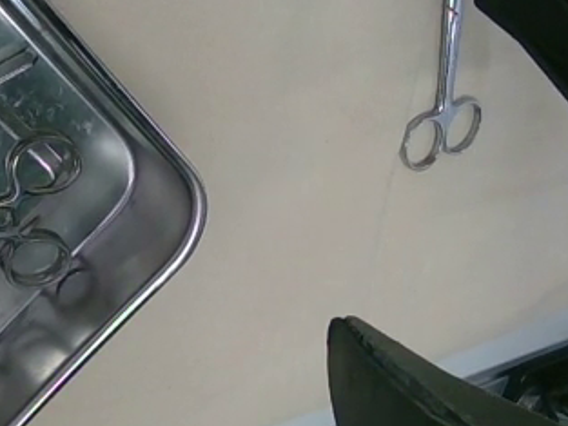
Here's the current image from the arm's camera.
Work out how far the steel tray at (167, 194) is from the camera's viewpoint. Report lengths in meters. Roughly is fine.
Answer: Estimated at 0.28 m.
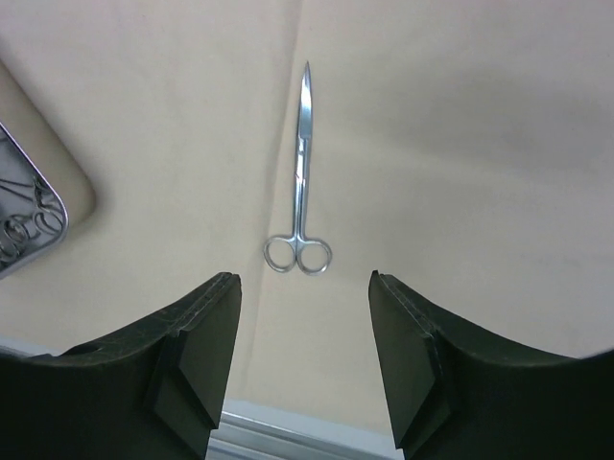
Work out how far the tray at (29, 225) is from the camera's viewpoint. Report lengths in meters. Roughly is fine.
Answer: Estimated at 0.34 m.
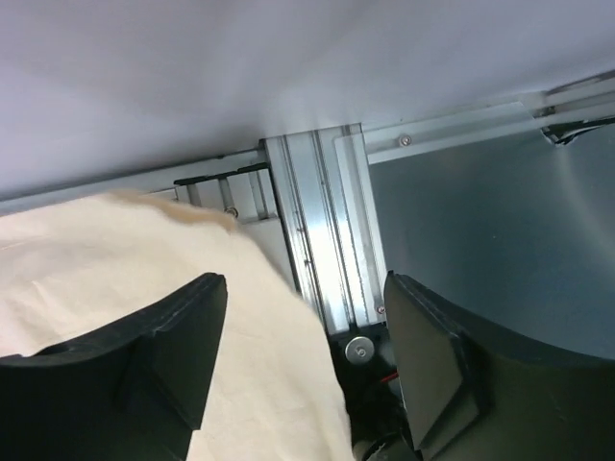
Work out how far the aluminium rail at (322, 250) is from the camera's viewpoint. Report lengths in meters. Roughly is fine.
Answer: Estimated at 0.36 m.
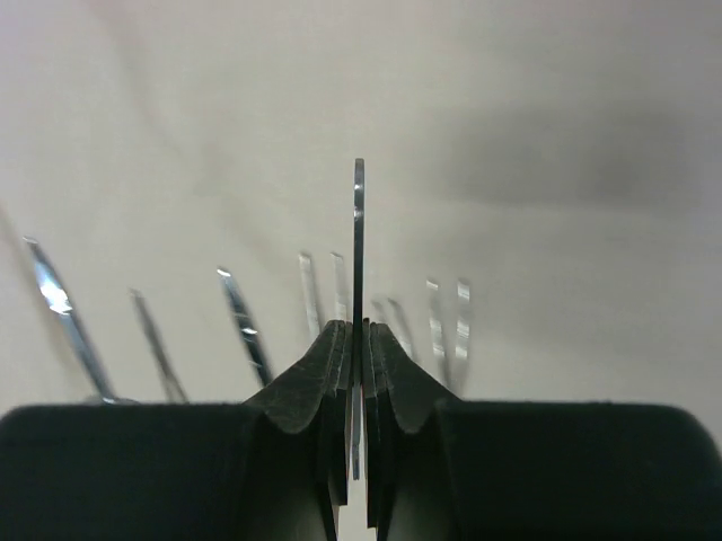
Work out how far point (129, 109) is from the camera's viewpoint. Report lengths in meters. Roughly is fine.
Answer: Estimated at 0.20 m.
